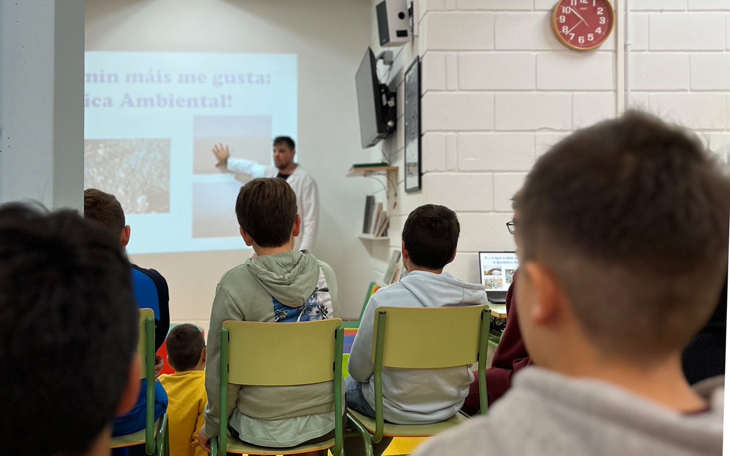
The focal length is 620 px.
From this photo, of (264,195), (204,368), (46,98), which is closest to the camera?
(46,98)

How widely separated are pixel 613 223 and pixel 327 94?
4920 millimetres

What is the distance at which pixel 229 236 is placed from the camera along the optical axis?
5215 millimetres

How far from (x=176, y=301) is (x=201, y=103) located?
5.50ft

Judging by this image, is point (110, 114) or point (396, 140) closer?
point (396, 140)

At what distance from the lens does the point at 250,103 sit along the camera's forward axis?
524 cm

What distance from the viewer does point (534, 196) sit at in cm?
62

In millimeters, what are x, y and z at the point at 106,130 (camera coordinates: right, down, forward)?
(-2154, -810, 5125)

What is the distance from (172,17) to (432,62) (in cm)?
288

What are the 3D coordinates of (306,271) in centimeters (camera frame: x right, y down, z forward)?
(-18, 13, 187)

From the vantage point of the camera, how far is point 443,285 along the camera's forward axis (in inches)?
77.2

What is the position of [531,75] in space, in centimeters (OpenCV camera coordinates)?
(89, -82, 331)

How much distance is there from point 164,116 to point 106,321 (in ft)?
15.9

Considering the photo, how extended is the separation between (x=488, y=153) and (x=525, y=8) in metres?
0.80

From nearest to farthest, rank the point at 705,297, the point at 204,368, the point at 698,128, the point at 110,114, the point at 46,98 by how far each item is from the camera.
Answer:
the point at 705,297 → the point at 46,98 → the point at 204,368 → the point at 698,128 → the point at 110,114

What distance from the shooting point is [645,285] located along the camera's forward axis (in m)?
0.57

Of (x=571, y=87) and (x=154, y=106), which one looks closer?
(x=571, y=87)

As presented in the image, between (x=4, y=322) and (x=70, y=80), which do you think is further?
(x=70, y=80)

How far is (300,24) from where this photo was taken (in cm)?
528

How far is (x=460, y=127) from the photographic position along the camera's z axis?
129 inches

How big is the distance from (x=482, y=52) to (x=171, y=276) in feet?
10.5

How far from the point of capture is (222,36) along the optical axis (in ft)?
17.1

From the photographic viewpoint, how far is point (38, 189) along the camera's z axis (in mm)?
1531
